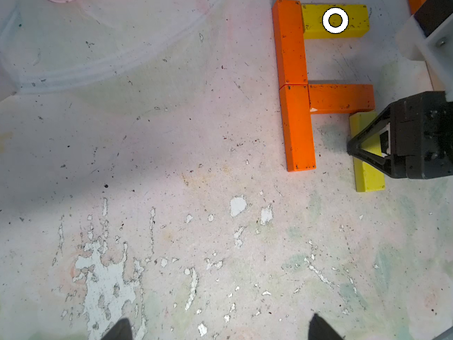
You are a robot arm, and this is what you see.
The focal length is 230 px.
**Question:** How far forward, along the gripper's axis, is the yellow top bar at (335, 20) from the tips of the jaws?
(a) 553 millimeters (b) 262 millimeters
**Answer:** b

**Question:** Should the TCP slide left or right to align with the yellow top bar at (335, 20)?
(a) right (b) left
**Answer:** a

